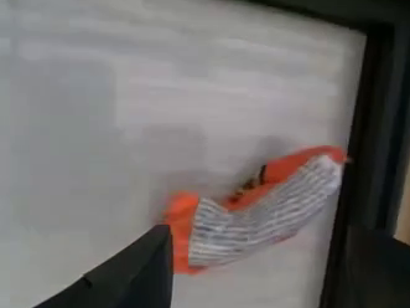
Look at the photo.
Euclidean distance the stray candy at 254,210 to the point at 293,229 (centimetres)	2
the stray candy at 254,210 z-depth (centimetres)	15
camera-to-point at 126,67 distance (centimetres)	15
depth at the point at 293,229 (centimetres)	16
depth reading for the point at 116,4 (centimetres)	15
